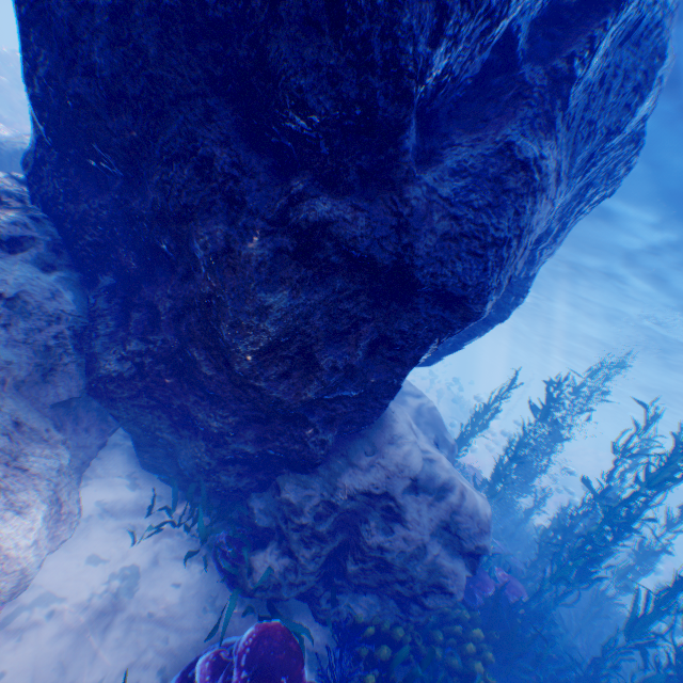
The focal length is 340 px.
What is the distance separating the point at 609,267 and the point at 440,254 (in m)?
17.3

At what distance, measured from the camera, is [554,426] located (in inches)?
435

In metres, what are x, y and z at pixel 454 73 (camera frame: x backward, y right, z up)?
(-3.43, 1.13, 2.70)

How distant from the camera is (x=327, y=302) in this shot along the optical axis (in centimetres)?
379

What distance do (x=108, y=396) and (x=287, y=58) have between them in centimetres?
449

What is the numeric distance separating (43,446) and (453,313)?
4.57 m

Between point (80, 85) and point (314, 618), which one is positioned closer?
point (80, 85)

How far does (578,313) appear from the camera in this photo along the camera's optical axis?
918 inches

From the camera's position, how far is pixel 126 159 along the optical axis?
3.81 m

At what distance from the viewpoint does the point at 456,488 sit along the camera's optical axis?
5414mm

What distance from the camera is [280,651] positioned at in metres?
3.52

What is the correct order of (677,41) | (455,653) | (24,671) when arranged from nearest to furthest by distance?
(24,671) < (455,653) < (677,41)

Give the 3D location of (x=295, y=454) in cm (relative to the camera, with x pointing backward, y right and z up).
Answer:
(-489, -66, -161)

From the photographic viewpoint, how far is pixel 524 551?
11695 millimetres

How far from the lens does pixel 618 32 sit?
378cm

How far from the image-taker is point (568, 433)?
173 ft

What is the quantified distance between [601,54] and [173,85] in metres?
4.62

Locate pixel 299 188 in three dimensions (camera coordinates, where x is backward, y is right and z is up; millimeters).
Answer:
(-3514, -434, 1576)

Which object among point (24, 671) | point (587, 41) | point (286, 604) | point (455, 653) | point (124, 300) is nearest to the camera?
point (24, 671)

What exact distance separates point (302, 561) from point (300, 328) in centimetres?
354

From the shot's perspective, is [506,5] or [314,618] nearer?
[506,5]

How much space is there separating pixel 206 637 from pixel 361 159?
5.55 meters
